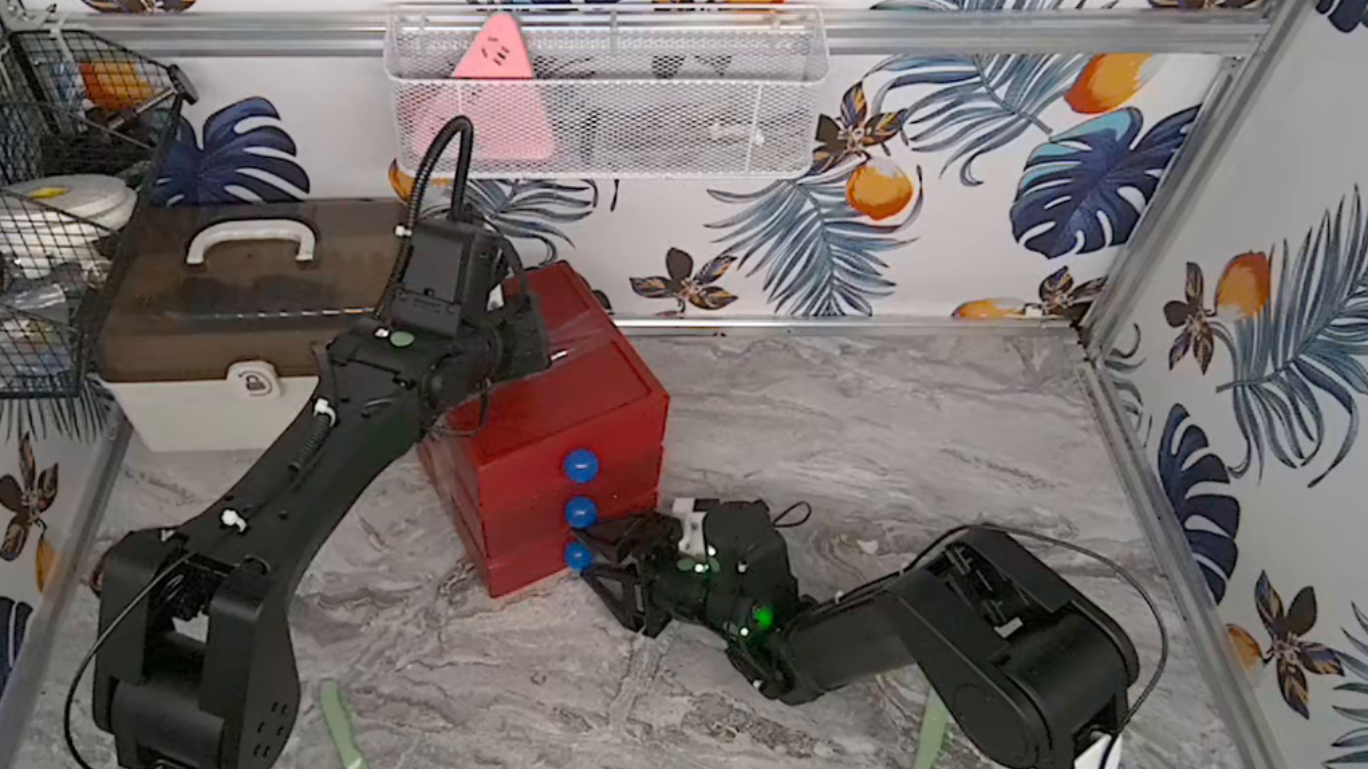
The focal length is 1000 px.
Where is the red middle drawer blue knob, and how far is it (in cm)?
(594, 499), 92.7 cm
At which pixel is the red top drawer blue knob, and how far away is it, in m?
(590, 456), 0.871 m
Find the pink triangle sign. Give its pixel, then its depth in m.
(499, 56), 0.901 m
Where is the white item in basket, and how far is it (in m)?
(62, 228), 0.817 m
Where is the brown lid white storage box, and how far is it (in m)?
(219, 327), 0.989 m
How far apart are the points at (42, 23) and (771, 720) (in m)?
0.94
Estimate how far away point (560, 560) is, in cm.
98.1
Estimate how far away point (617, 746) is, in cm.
90.9
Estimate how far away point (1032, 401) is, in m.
1.18
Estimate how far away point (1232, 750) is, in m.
0.91
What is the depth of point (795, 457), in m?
1.12
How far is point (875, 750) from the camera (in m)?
0.91
